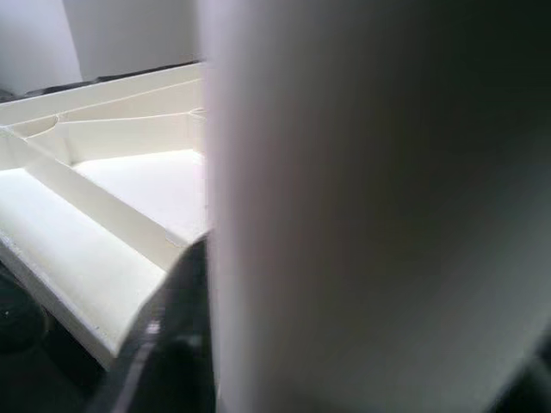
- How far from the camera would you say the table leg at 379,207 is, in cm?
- around 5.5 centimetres
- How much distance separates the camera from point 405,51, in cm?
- around 4.6 centimetres
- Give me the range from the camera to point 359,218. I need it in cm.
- around 5.6 centimetres
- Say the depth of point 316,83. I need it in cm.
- around 4.9 centimetres
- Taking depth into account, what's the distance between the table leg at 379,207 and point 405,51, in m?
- around 0.023 metres
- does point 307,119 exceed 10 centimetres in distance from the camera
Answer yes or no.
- no
